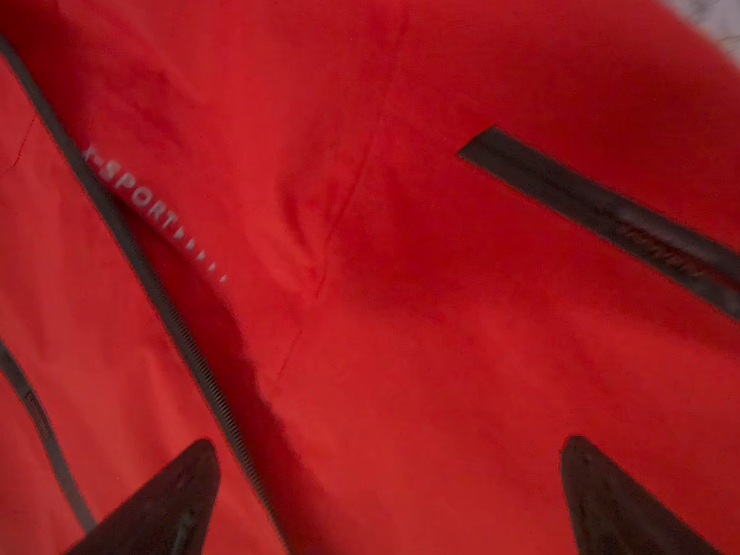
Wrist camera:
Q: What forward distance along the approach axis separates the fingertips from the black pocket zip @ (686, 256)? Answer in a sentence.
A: In the pointing direction, the distance still to close between the jaws and the black pocket zip @ (686, 256) is 5.1 cm.
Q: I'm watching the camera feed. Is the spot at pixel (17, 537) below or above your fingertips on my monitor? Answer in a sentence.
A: In the picture, the spot at pixel (17, 537) is below the fingertips.
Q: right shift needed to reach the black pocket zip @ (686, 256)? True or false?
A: True
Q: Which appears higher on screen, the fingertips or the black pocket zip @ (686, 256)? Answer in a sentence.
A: The black pocket zip @ (686, 256) is higher in the image.
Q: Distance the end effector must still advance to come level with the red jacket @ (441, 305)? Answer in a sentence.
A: To be level with the red jacket @ (441, 305), the gripper must still advance 5.5 cm.
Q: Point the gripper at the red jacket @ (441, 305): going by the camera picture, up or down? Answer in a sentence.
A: Seen from the hand camera, aiming at the red jacket @ (441, 305) calls for a shift up.
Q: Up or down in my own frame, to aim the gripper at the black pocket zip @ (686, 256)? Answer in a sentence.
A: In the gripper's own frame, pointing straight at the black pocket zip @ (686, 256) requires the gripper to move up.
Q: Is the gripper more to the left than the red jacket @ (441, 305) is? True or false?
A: True
